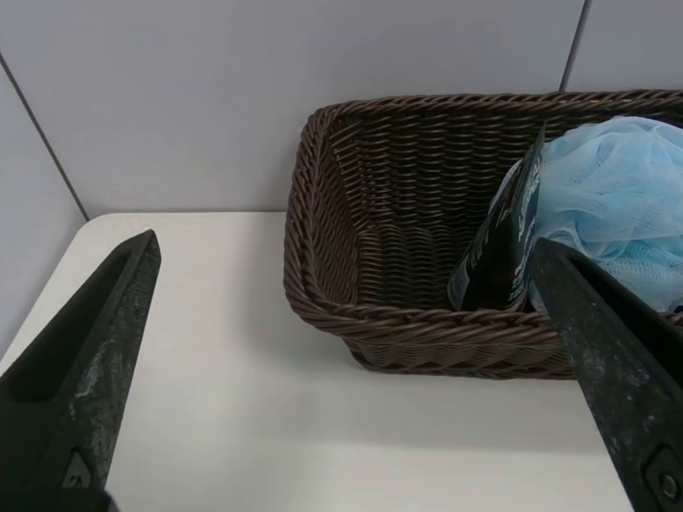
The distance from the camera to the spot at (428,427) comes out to 30.3cm.
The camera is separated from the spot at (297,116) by 38.2cm.
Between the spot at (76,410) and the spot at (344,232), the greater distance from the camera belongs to the spot at (344,232).
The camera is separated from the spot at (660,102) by 34.4cm.
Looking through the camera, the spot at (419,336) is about 23.5cm away.
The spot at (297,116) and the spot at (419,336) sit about 21.6cm from each other.
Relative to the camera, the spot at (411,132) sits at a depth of 37.0cm.
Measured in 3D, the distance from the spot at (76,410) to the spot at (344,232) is 29.9cm.
